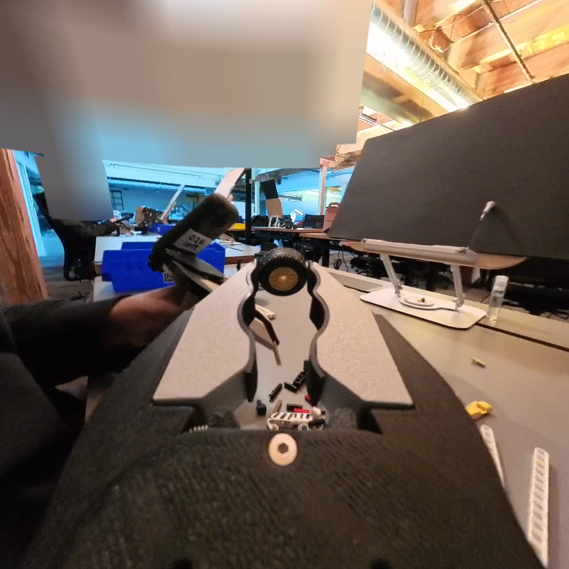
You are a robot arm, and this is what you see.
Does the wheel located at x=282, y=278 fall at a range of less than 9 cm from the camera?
No.

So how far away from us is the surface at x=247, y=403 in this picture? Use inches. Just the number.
9.6

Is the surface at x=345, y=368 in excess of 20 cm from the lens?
No.

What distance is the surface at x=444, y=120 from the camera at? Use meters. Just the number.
0.489

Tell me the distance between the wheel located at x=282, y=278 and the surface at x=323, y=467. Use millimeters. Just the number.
100

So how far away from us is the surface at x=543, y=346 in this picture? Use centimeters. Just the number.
38.2

